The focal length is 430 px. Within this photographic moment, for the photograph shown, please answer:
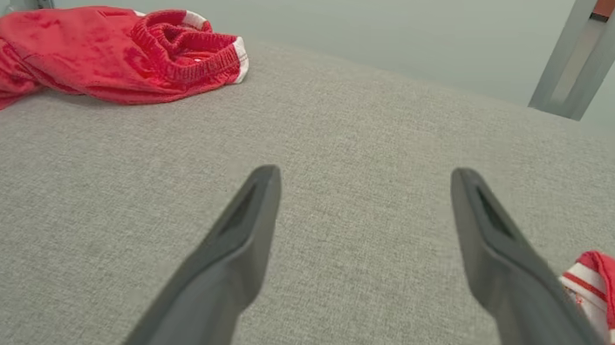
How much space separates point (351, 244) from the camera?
255 millimetres

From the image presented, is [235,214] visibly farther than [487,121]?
No

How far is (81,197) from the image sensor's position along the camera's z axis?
0.271 meters

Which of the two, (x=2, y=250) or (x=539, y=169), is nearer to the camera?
(x=2, y=250)

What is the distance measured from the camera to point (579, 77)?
66.9cm

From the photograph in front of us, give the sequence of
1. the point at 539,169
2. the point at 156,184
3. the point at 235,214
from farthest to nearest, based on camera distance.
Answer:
the point at 539,169
the point at 156,184
the point at 235,214

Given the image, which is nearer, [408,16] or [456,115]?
[456,115]

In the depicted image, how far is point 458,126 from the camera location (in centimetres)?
37.2

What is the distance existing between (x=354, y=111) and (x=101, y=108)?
0.668 ft

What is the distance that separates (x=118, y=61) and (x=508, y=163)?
0.317m

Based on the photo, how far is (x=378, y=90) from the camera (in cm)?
41.6

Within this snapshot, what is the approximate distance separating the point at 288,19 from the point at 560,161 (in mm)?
554

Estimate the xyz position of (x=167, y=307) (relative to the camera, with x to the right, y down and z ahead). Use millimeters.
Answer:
(-23, 22, 72)

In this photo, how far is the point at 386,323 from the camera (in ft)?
0.720

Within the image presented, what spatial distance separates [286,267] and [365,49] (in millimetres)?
592

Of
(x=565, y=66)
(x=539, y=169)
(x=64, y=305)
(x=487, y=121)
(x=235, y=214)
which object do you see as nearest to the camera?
(x=235, y=214)

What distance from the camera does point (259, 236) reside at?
8.9 cm

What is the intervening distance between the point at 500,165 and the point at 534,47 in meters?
0.450

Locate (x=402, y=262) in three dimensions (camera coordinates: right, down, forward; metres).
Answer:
(0.056, 0.053, 0.247)

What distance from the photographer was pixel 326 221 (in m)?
0.267

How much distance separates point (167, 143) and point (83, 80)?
85 millimetres

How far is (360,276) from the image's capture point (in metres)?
0.239

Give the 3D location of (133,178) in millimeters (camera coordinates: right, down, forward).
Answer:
(-111, 3, 286)
